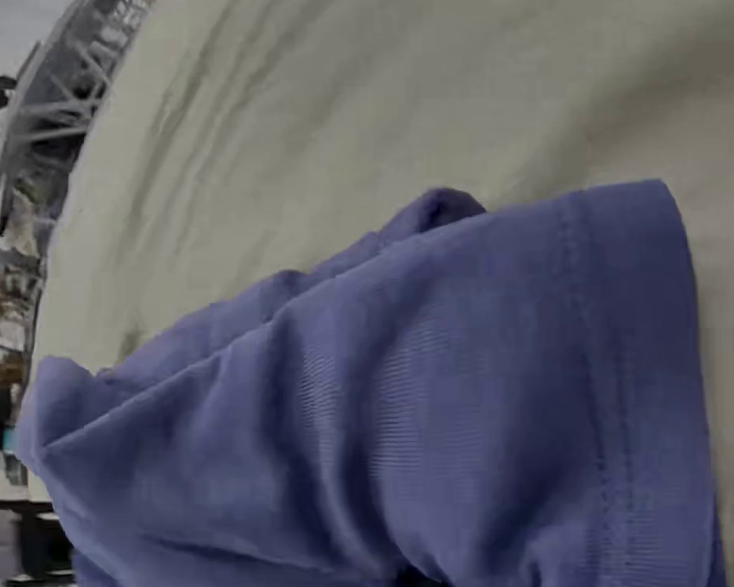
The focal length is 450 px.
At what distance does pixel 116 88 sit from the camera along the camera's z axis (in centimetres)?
74.3

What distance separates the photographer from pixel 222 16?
33.4 cm

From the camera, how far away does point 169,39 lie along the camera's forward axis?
0.489m

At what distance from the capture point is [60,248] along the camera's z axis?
72.2 cm

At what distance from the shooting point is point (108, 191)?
1.521 feet

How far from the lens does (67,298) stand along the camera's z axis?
1.756 feet

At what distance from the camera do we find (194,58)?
34.8 cm

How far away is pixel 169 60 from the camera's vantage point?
1.410ft
